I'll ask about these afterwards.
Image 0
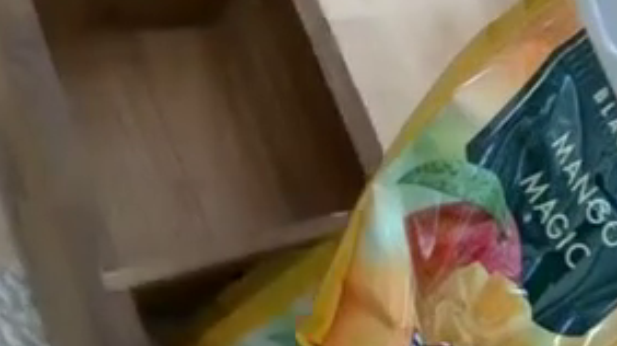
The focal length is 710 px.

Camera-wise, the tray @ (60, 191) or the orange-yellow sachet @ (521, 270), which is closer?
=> the orange-yellow sachet
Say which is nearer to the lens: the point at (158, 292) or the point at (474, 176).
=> the point at (474, 176)
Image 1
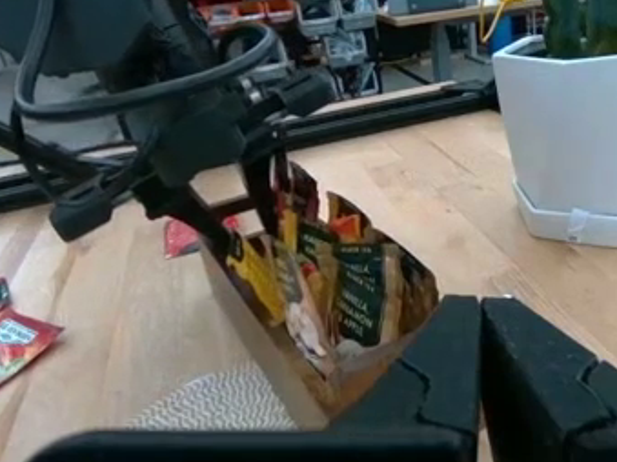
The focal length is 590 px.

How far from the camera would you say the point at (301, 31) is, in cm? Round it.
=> 220cm
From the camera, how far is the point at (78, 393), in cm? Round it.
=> 39cm
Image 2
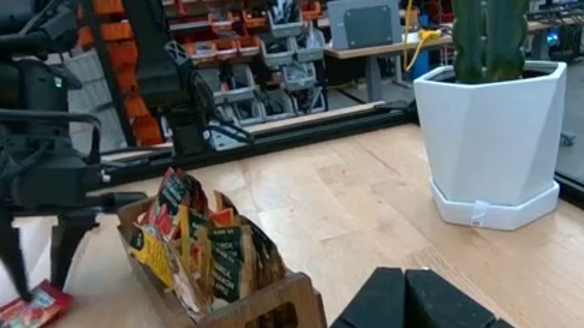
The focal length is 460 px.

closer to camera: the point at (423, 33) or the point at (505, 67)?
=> the point at (505, 67)
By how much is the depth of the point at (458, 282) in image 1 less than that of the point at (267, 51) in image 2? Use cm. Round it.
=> 189cm
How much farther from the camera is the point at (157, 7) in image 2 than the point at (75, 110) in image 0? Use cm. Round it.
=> 46cm
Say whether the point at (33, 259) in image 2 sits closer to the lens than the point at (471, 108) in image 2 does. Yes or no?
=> no
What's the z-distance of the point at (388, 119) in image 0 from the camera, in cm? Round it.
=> 26cm
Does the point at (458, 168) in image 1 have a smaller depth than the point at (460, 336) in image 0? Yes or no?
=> no
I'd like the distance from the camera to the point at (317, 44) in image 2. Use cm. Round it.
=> 229cm
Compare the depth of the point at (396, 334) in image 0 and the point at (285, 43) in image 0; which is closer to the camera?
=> the point at (396, 334) in image 0
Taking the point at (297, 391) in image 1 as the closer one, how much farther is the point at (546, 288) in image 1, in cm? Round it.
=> 8cm
